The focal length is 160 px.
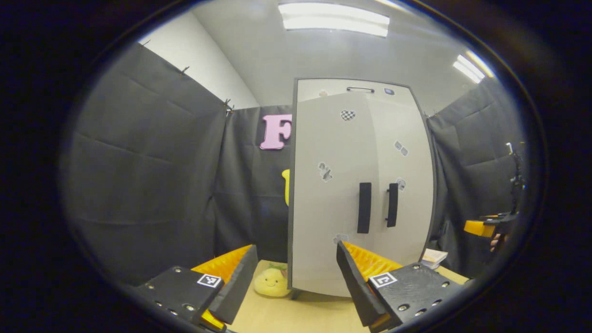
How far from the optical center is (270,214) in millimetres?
1003

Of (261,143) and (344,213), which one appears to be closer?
(344,213)

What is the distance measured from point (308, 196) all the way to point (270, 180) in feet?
2.086

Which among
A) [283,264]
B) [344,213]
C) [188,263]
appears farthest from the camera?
[283,264]

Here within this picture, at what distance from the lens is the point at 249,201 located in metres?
1.036

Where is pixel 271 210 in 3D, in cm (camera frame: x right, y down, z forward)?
(-17.0, 34.3, 100.8)

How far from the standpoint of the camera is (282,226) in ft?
3.205

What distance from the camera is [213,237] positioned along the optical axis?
0.909 m

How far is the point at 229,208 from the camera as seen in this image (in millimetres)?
1006

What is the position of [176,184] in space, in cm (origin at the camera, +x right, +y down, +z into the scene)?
(-73.3, 12.1, 72.4)

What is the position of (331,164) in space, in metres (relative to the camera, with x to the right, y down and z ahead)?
(0.109, -0.008, 0.461)

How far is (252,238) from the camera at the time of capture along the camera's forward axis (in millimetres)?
978

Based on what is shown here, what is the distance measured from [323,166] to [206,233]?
97.9cm

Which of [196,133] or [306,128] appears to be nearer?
[306,128]

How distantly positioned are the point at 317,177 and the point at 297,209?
13.0 centimetres

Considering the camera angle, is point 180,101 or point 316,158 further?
point 180,101

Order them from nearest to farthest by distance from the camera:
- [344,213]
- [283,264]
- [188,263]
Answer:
[344,213] → [188,263] → [283,264]

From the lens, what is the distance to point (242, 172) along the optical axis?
108.6 cm

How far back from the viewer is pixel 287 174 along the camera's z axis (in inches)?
40.83

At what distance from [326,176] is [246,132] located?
0.936 metres

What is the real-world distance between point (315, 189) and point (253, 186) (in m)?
0.706

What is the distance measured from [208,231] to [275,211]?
1.769ft

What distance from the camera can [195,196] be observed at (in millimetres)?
853
